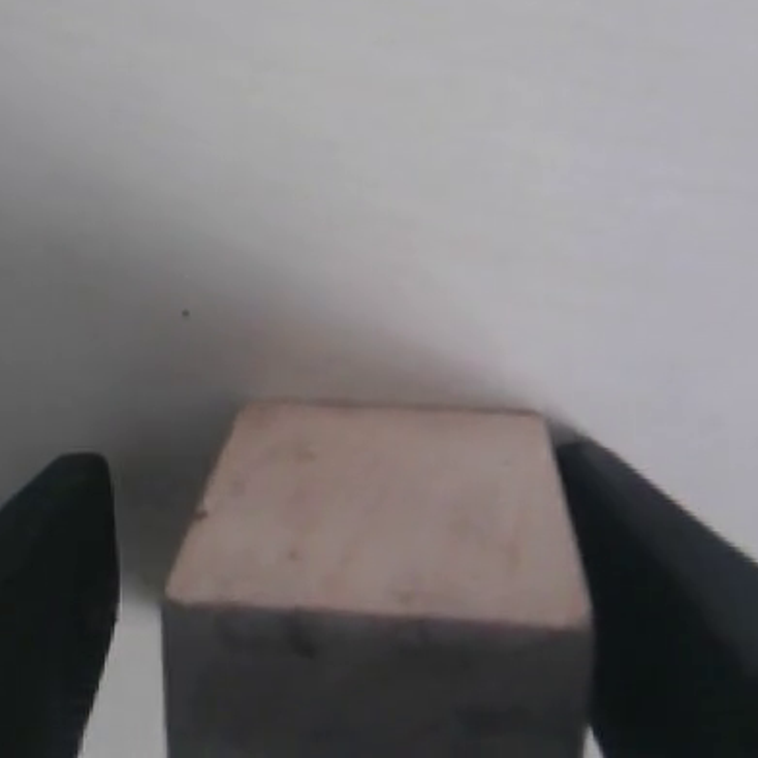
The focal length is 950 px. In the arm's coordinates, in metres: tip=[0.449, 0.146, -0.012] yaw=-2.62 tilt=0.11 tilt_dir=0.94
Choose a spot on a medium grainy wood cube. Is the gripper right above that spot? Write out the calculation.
Medium grainy wood cube: pixel (379, 598)
Spot straight below the gripper: (335, 523)
Gap right in the image ≈ 0.006 m
Gap up in the image ≈ 0.016 m, after correcting for the viewing angle (in raw pixels, the point is below the landing spot)
Image right, in the arm's axes = (cos(yaw), sin(yaw)) = (cos(-2.62), sin(-2.62)) = (-0.867, -0.498)
Image up, in the arm's axes = (-sin(yaw), cos(yaw)) = (0.498, -0.867)
Move = gap right × image right + gap up × image up = 0.006 × (-0.867, -0.498) + 0.016 × (0.498, -0.867) = (0.003, -0.017) m
New position = tip + move = (0.449, 0.146) + (0.003, -0.017) = (0.452, 0.129) m
Distance to move = √(0.003² + (-0.017)²) = 0.017 m
Lined up (within 0.02 m)? 0.017 < 0.02, so yes
